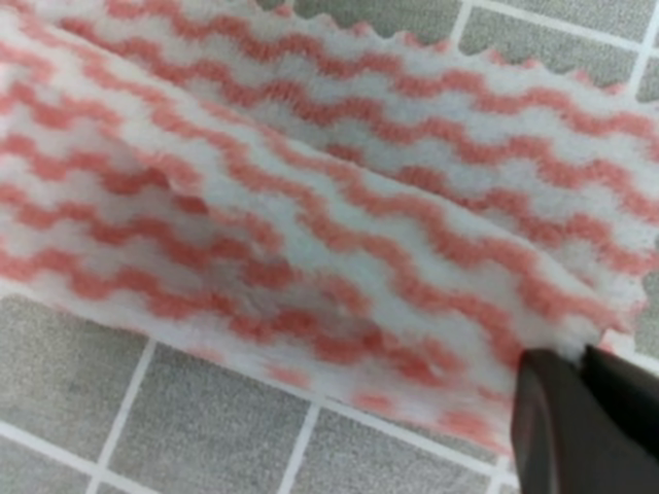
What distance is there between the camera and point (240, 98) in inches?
6.82

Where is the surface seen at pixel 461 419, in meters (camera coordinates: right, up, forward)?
(0.033, -0.036, 0.145)

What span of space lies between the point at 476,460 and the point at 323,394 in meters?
0.042

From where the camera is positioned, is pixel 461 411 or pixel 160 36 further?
pixel 160 36

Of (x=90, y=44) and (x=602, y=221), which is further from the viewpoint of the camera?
(x=90, y=44)

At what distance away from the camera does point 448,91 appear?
0.168 meters

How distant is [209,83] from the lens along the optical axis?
0.176 meters

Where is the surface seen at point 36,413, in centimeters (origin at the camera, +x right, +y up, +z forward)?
(-7.7, -4.1, 17.3)

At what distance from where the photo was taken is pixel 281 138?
0.536ft

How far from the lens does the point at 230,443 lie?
0.167 meters

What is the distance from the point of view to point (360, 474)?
0.531ft

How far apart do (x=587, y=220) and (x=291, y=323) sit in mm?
79

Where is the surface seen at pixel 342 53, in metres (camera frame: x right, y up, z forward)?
(0.007, 0.059, 0.175)

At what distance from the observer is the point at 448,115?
6.56 inches

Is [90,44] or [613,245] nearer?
[613,245]

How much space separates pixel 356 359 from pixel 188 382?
0.049 metres

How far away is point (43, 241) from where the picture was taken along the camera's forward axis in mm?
175

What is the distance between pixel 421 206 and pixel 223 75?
70 mm

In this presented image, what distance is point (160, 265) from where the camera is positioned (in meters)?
0.170

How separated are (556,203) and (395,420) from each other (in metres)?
0.069

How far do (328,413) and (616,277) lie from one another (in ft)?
0.264
